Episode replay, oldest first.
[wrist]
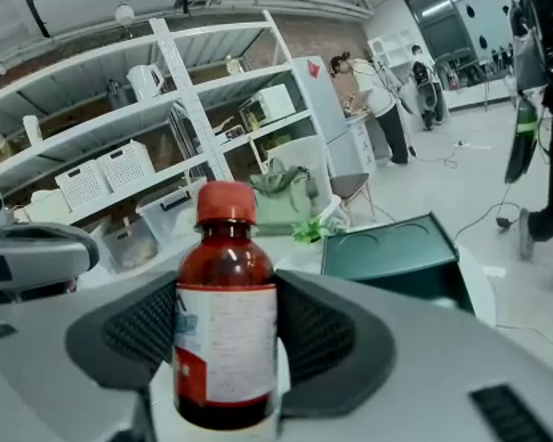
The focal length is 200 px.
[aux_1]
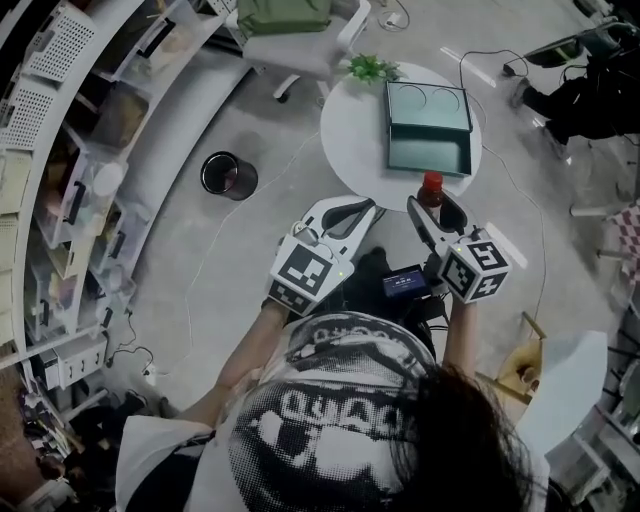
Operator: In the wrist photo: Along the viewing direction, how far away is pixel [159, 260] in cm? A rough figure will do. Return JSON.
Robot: {"result_cm": 104}
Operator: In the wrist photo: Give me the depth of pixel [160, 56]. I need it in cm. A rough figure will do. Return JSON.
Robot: {"result_cm": 94}
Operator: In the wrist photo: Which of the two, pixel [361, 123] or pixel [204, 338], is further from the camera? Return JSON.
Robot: {"result": "pixel [361, 123]"}
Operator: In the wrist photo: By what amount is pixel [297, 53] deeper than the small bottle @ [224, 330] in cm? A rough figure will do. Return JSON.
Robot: {"result_cm": 204}
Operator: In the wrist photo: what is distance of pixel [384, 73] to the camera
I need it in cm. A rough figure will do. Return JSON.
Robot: {"result_cm": 196}
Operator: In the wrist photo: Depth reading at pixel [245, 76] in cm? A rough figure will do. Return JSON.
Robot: {"result_cm": 115}
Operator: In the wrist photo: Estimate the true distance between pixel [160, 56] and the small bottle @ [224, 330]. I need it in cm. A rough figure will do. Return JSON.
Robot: {"result_cm": 165}
